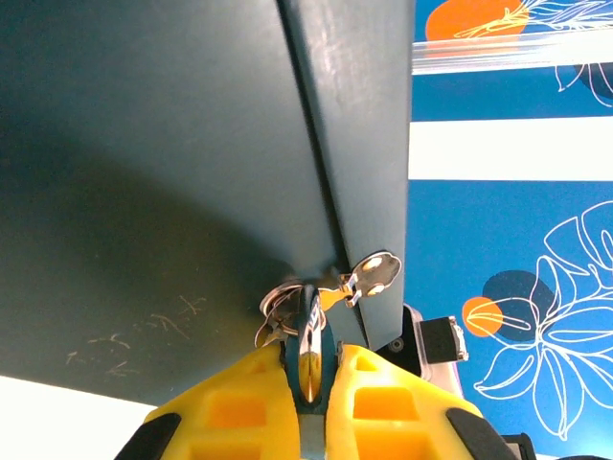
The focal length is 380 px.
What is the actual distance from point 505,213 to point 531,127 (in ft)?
0.525

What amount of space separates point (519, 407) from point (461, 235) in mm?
276

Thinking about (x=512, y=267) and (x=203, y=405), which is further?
(x=512, y=267)

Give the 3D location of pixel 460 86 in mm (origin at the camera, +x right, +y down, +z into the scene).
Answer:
(283, -264, 692)

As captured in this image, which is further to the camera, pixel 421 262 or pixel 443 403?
pixel 421 262

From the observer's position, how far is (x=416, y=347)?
0.199 meters

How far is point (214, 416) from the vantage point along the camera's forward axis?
64mm

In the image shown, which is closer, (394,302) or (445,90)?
(394,302)

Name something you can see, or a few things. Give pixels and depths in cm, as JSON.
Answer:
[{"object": "padlock", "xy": [307, 324], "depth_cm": 7.8}]

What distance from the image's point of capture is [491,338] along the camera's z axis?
59.0cm

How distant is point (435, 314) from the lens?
61.8cm

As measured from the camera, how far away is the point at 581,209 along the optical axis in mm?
599

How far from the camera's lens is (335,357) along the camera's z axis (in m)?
0.084

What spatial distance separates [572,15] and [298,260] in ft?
2.458

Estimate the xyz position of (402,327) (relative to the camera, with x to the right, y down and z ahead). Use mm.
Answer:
(53, 54, 207)

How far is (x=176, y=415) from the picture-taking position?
6.3 cm

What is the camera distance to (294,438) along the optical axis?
5.6 cm
